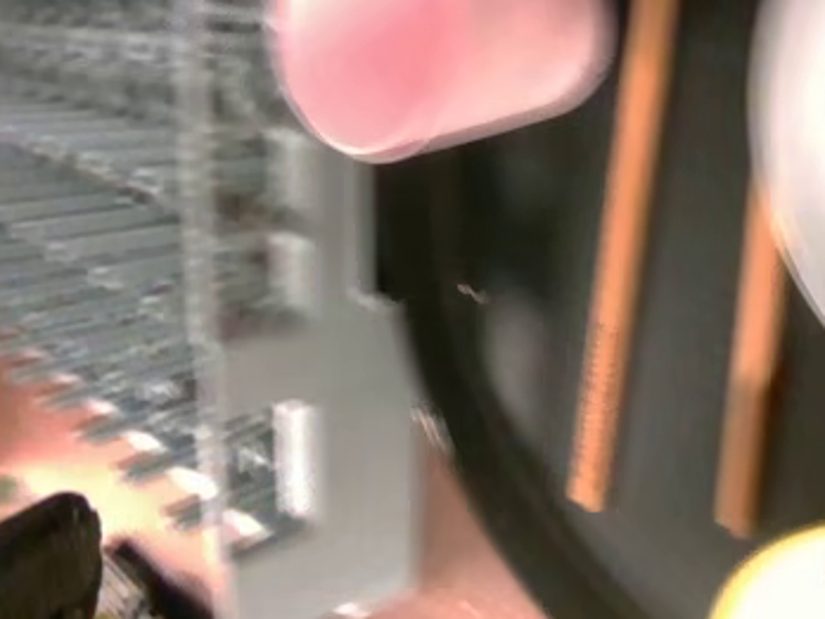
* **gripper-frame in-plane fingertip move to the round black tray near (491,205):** Right 1.1 centimeters and down 3.6 centimeters.
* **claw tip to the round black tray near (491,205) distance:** 21.4 centimeters.
